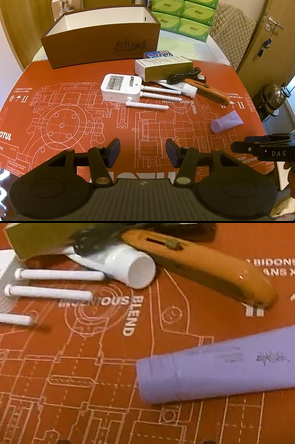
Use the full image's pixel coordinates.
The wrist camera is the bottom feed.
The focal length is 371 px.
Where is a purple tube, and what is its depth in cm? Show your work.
Position in the image: (231, 364)
Edges: (226, 340), (232, 394)
Apparent size = √((232 − 226)² + (394 − 340)²) = 54 px
Real size ≈ 3.2 cm
Distance from the camera = focal length × real size / apparent size = 371 × 3.2 / 54 = 22.0 cm
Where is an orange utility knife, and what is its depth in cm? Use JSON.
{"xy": [201, 266], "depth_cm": 24.2}
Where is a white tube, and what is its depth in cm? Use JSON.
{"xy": [128, 266], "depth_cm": 27.0}
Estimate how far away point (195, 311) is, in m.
0.262
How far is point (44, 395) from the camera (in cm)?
27.0
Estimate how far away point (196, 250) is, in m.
0.246
